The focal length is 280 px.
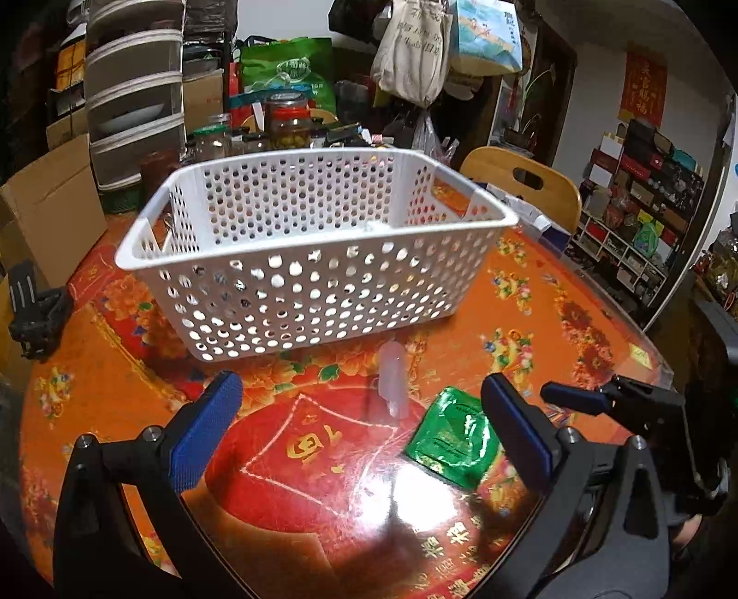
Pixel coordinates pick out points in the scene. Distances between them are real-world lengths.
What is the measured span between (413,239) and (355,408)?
13.7cm

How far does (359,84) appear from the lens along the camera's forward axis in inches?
40.18

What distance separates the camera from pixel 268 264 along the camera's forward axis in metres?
0.16

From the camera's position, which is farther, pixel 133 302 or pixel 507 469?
pixel 133 302

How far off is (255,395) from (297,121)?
57.0cm

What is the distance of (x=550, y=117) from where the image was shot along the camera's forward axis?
209.8 cm

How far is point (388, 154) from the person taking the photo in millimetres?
341

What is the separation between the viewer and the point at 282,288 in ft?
0.57

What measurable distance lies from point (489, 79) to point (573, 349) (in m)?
1.12

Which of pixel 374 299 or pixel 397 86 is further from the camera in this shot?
pixel 397 86

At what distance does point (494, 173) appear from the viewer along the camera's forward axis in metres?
0.75

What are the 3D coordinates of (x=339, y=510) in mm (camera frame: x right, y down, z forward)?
(-15, 149, 150)

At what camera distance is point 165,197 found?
0.677 ft

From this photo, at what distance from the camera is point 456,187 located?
0.915ft

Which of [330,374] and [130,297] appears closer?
[330,374]

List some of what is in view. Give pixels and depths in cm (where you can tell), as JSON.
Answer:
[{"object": "wooden chair", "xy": [524, 184], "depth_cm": 71.9}, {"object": "white perforated basket", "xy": [318, 263], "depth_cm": 16.7}, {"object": "small clear plastic packet", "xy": [392, 380]}, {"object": "cardboard box", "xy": [51, 208]}, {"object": "green foil packet", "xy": [455, 445], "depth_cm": 17.8}]

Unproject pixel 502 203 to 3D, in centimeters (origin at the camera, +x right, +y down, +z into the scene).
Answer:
(13.1, -8.1, 23.2)

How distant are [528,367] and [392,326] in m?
0.15
